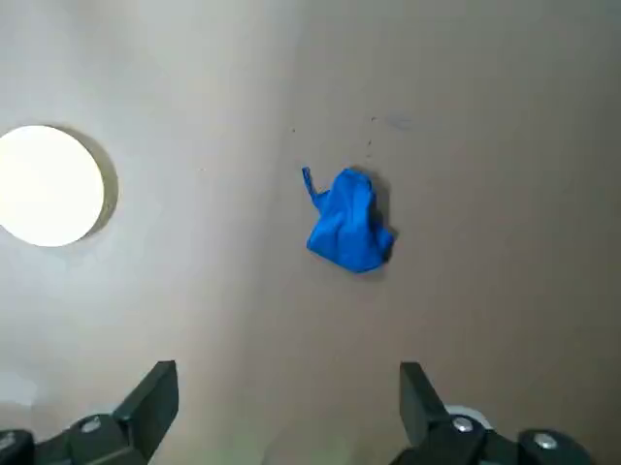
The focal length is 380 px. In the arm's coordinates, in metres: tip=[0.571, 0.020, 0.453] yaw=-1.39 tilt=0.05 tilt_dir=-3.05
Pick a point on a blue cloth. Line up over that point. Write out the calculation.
Blue cloth: at (347, 236)
Going straight down, the gripper lands at: (308, 223)
Error right in the picture ≈ 0.058 m
Error up in the picture ≈ -0.015 m
Picture right, in the arm's axes = (cos(yaw), sin(yaw)) = (cos(-1.39), sin(-1.39)) = (0.180, -0.984)
Picture up, in the arm's axes = (-sin(yaw), cos(yaw)) = (0.984, 0.180)
Move = error right × picture right + error up × picture up = 0.058 × (0.180, -0.984) + (-0.015) × (0.984, 0.180) = (-0.004, -0.060) m
New position = tip + move = (0.571, 0.020) + (-0.004, -0.060) = (0.567, -0.040) m
Length of the move = √((-0.004)² + (-0.060)²) = 0.060 m
Lined up already (within 0.02 m)? 0.060 ≥ 0.02, so no
